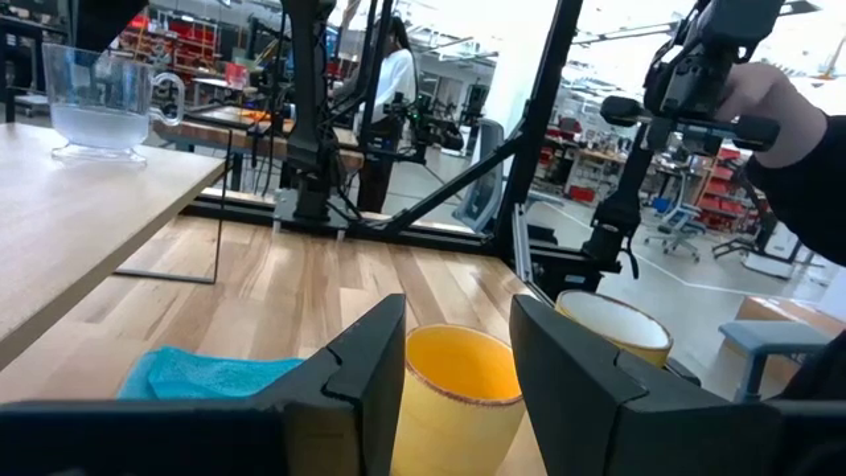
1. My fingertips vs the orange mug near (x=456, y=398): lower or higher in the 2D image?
Higher
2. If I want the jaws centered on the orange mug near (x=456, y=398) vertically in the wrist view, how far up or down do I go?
Down by 11.0 centimetres
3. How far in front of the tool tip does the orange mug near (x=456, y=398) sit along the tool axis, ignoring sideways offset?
9.9 centimetres
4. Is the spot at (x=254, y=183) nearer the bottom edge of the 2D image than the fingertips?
No
